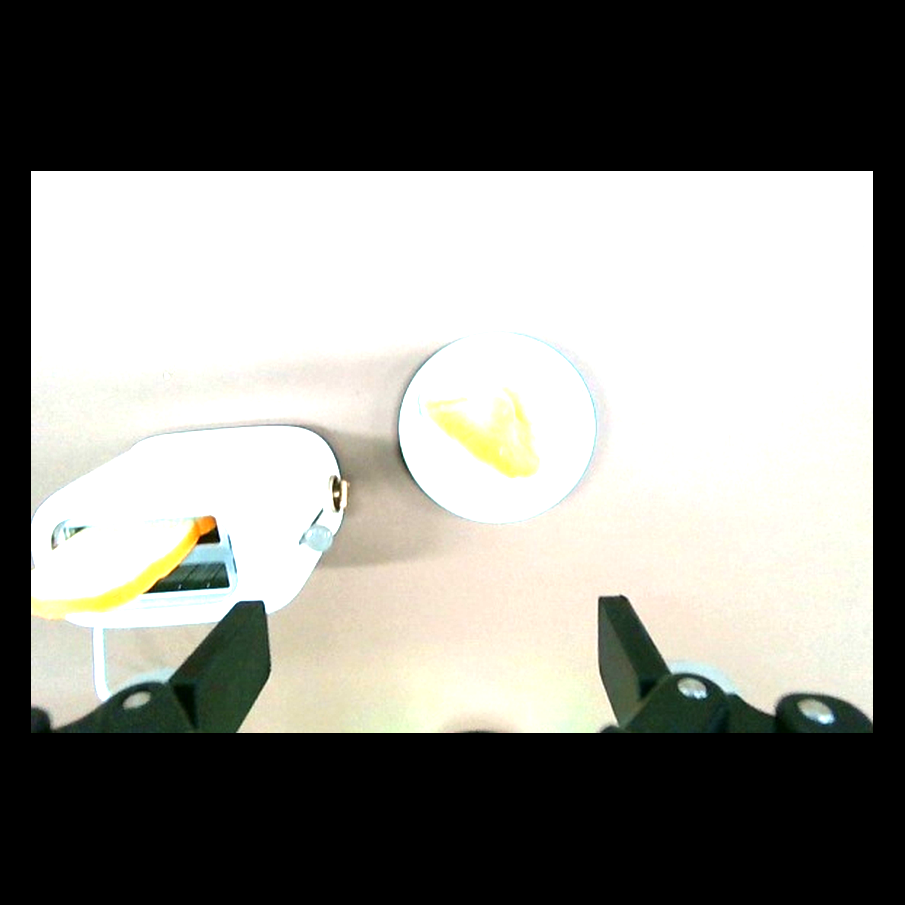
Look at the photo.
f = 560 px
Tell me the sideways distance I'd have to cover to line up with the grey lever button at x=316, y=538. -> left: 125 millimeters
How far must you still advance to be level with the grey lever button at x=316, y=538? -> ~309 millimeters
